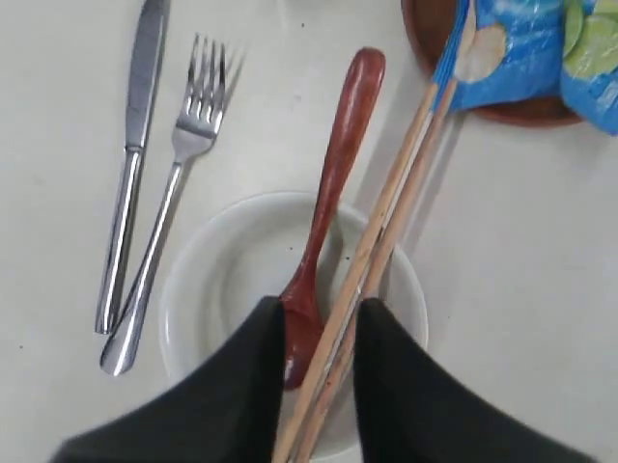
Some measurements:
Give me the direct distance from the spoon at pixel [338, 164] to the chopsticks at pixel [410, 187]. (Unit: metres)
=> 0.059 metres
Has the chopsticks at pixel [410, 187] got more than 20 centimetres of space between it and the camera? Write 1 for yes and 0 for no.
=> 1
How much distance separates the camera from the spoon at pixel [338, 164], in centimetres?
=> 21.3 centimetres
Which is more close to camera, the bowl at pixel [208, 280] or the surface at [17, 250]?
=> the bowl at pixel [208, 280]
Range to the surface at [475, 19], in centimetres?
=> 22.5 centimetres
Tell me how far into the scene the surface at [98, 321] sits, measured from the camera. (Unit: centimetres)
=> 29.6 centimetres
